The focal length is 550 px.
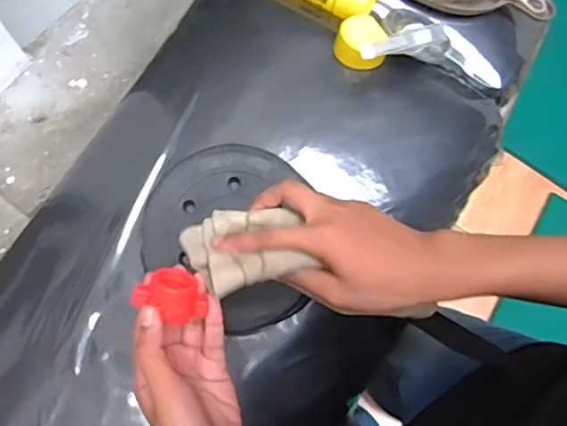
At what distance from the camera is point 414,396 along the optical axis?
646 mm

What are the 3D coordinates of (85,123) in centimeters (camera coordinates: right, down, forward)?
(-49.2, -22.7, 131.6)

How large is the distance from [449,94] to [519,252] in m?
0.429

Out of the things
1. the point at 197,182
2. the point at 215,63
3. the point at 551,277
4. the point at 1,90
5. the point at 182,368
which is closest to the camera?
the point at 551,277

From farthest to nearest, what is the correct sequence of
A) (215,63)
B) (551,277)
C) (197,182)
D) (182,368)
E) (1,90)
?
(1,90), (215,63), (197,182), (182,368), (551,277)

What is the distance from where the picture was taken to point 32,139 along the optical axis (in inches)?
50.55

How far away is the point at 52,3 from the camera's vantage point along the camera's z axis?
65.50 inches

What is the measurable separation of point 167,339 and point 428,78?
51.9cm

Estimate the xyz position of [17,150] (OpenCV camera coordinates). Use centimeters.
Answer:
(-64.2, -15.4, 127.5)

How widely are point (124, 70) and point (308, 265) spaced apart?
1.136 metres

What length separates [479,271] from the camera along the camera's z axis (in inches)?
14.60

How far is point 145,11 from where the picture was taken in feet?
4.555

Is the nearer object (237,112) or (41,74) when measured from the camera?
(237,112)

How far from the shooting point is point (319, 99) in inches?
27.91

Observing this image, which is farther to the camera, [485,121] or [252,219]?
[485,121]

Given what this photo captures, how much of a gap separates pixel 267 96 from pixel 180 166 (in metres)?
0.179

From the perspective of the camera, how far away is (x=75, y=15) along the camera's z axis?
4.470 ft

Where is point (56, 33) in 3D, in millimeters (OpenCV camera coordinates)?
(-595, -473, 1352)

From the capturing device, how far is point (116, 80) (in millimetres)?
1349

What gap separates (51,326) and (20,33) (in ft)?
4.296

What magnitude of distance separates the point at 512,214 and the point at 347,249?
116.8 centimetres

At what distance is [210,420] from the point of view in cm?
37.0

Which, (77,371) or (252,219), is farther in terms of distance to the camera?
(77,371)
